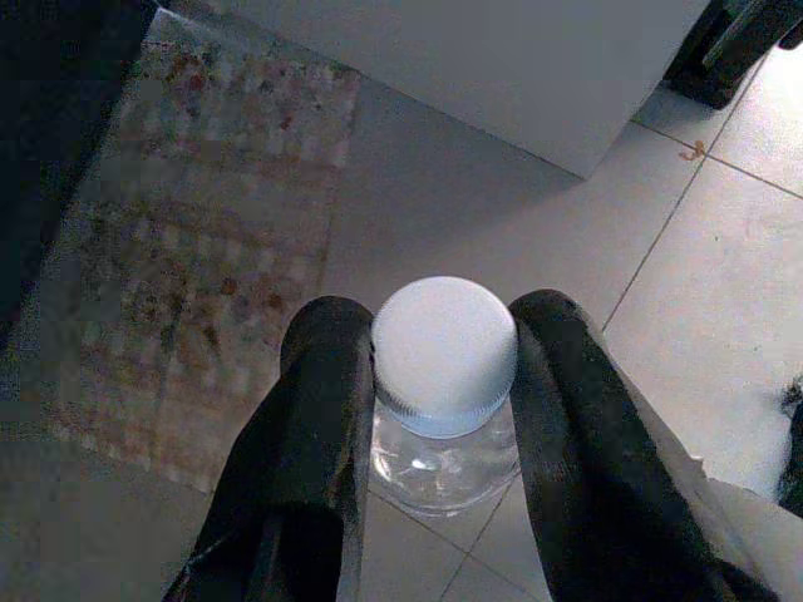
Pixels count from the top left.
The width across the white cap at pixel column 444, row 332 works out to 0.024 meters.
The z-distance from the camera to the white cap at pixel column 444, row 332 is 0.090 meters.
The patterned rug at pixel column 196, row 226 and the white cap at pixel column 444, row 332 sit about 0.700 meters from each other.
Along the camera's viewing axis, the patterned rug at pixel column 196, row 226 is 0.714 meters out.
